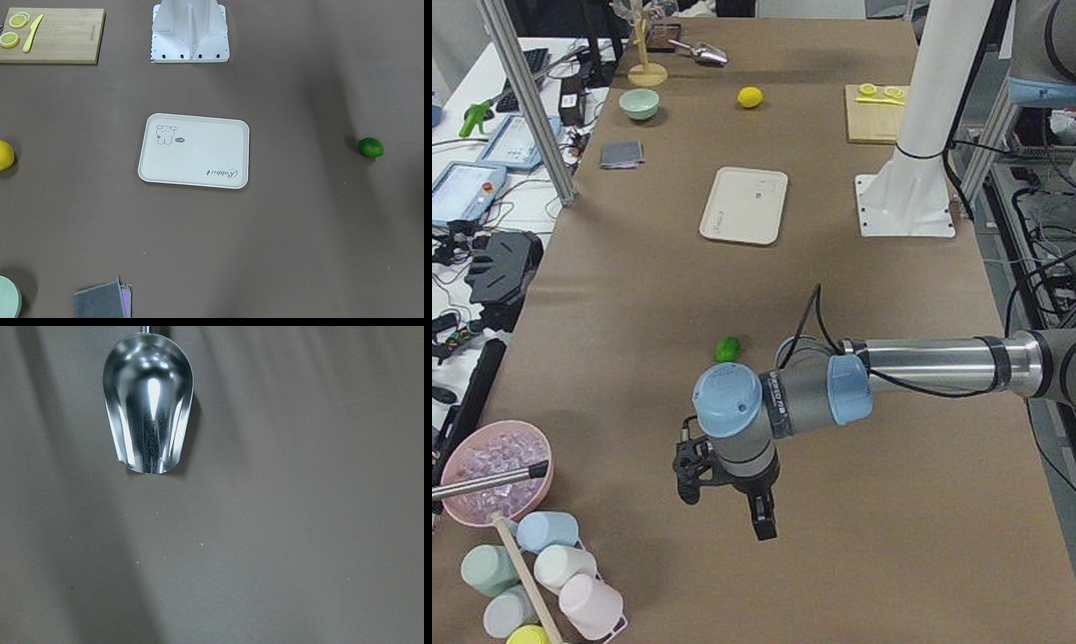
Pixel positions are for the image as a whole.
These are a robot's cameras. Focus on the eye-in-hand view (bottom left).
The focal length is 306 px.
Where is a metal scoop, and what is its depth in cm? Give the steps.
Location: (149, 406)
Edges: (105, 400), (191, 400)
Span in the image = 191 - 105 = 86 px
Physical span ≈ 9.1 cm
Distance = focal length · physical span / span in the image = 306 · 9.1 / 86 = 32.4 cm
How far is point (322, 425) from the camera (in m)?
0.373
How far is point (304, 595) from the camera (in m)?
0.367
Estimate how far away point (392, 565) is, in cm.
37.5
